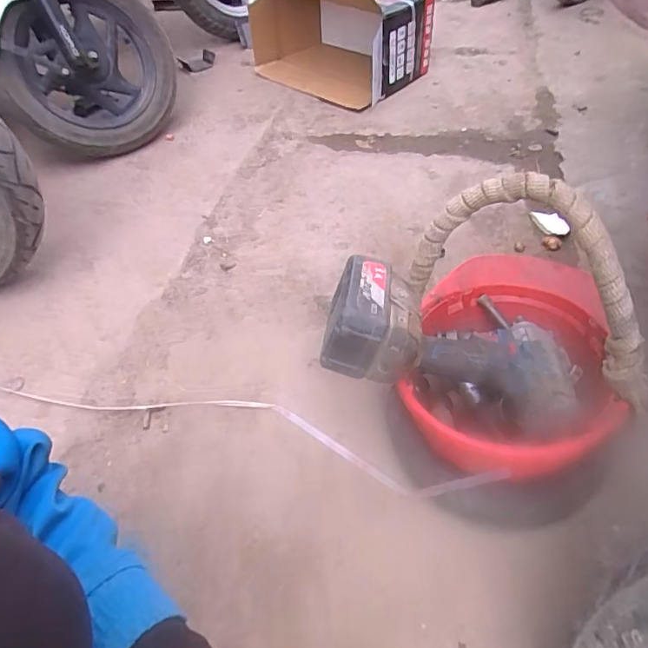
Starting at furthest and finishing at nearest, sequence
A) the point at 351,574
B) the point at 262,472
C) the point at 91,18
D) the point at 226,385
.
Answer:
1. the point at 91,18
2. the point at 226,385
3. the point at 262,472
4. the point at 351,574

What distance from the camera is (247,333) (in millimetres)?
756

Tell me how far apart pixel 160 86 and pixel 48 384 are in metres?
0.72

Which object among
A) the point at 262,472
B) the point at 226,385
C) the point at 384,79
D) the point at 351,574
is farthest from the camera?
the point at 384,79

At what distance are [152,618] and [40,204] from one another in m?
0.64

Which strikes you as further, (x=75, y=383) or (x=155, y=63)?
(x=155, y=63)

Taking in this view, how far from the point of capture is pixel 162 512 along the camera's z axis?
591 millimetres

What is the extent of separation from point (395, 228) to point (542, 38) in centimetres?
94.3

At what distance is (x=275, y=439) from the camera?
62.9 cm

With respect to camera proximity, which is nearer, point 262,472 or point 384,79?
point 262,472

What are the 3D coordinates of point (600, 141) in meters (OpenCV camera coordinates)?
(0.571, -0.377, 0.990)

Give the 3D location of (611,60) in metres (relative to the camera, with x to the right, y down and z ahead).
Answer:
(0.731, -0.670, 1.209)

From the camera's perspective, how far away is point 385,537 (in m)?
0.53

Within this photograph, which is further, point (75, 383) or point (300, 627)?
point (75, 383)

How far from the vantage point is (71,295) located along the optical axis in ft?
2.68

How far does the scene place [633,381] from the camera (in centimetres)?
43.3

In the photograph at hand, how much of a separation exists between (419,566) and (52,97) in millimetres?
1115

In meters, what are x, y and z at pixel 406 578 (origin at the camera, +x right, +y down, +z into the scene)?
(0.082, 0.251, 0.506)

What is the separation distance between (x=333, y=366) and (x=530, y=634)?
1.001 ft

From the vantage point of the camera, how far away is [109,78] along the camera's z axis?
3.413ft

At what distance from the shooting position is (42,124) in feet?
3.25

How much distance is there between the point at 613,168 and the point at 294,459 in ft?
2.65

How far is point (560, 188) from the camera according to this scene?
36.4cm
